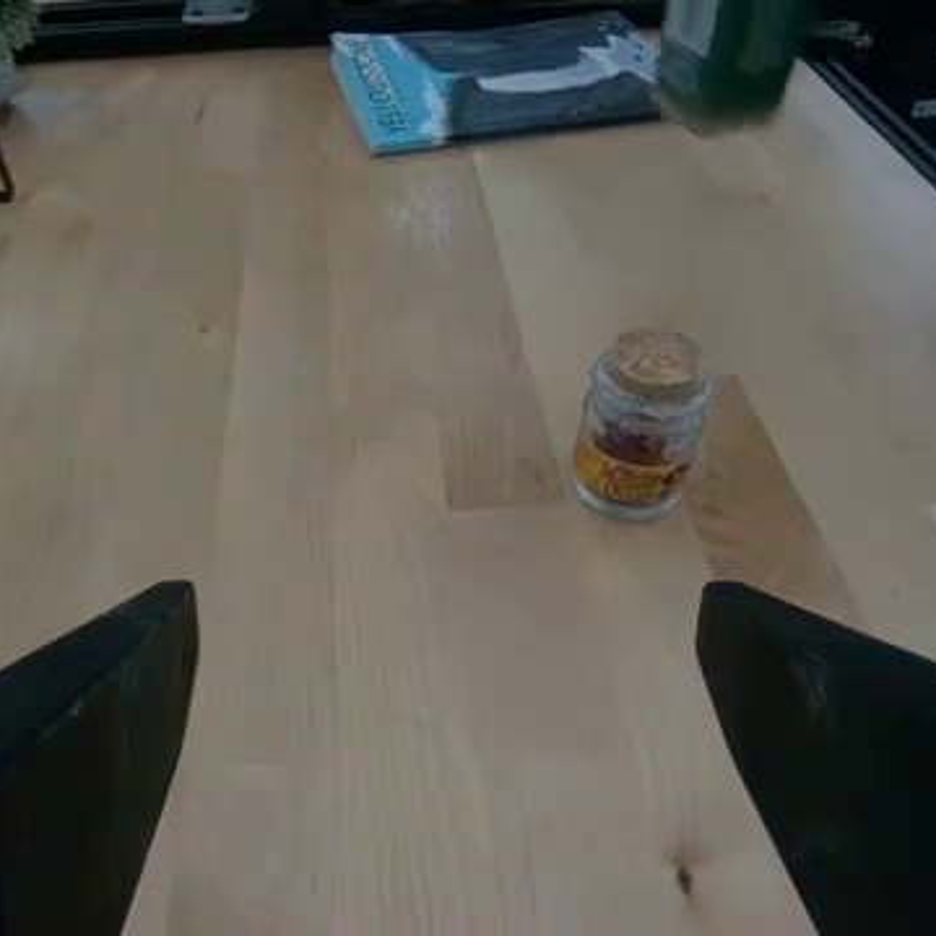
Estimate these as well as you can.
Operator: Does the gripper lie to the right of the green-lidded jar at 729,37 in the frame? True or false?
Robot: False.
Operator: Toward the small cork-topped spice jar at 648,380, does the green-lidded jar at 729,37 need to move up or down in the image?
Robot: down
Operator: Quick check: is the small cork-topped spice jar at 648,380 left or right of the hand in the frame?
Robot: right
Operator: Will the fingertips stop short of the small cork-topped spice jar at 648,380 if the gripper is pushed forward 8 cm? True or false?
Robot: True.
